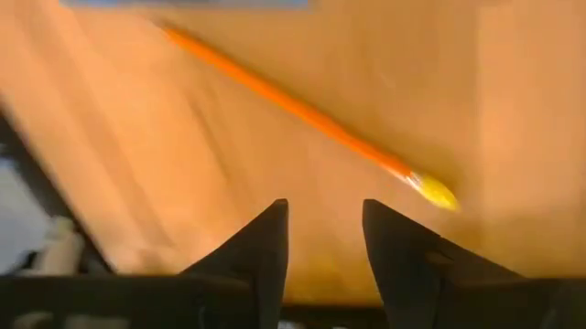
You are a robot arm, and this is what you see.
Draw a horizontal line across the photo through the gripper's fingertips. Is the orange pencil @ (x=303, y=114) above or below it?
Above.

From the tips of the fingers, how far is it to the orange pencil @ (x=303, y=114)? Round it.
About 7 cm.

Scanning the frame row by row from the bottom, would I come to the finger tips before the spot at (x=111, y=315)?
No.

